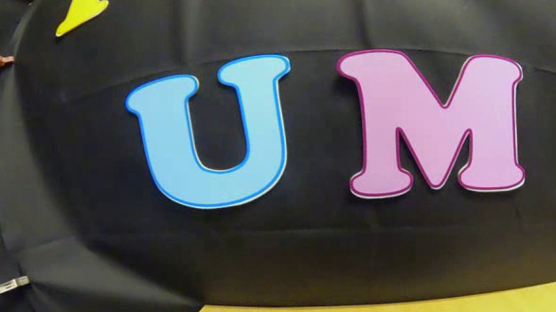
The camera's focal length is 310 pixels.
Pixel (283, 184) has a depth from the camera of 56.6 cm.
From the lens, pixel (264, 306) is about 66.7 cm away.
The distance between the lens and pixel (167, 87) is 57.0 cm.
